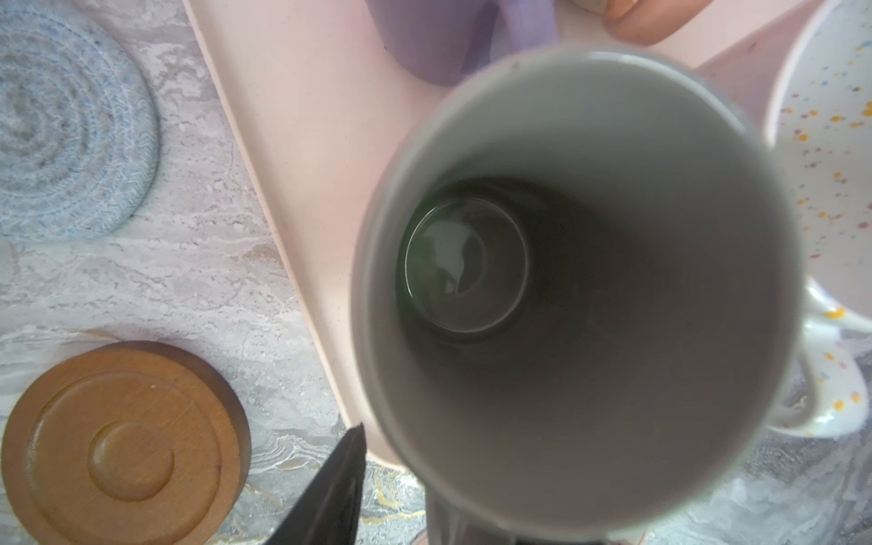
Relative to the gripper, the tray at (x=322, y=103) is on the left.
Measured at the fingertips, my distance to the blue woven coaster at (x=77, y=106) is 8 inches.
Depth-wise, along the approach, the tray lies in front of the fingers by 4 inches.
